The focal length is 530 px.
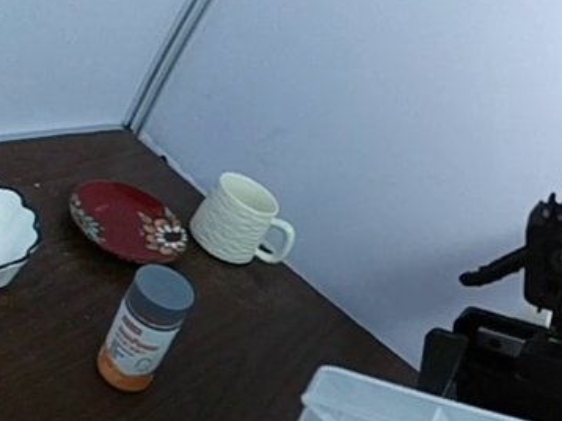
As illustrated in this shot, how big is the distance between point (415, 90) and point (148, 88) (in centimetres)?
45.6

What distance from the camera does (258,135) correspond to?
0.84 m

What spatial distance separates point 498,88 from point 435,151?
0.415ft

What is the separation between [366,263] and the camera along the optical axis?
2.585 ft

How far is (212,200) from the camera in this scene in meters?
0.69

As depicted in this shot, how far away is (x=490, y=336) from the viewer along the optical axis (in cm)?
22.1

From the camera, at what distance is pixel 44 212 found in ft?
1.90

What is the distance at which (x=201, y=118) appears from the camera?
2.897ft

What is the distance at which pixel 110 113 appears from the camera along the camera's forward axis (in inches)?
33.69

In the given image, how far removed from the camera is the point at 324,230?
812 millimetres

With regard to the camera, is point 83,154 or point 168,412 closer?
point 168,412

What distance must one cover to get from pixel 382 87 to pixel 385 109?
0.108ft

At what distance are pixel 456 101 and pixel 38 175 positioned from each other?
22.20 inches

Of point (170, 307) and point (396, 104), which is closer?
point (170, 307)

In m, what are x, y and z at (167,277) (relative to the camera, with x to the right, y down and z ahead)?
(-0.093, 0.053, 0.422)

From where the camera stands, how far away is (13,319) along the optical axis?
0.43m

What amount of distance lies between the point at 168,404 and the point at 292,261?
1.385 ft

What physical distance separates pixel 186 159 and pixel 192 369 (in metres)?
0.48

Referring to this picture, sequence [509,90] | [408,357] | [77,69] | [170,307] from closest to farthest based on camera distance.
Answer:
[170,307] → [509,90] → [77,69] → [408,357]

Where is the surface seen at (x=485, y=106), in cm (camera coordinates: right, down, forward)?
(27.8, -14.9, 68.2)

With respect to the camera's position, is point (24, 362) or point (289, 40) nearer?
point (24, 362)

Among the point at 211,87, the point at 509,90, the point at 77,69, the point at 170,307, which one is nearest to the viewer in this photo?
the point at 170,307

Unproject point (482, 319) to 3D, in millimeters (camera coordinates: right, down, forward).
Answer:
(94, 51, 230)
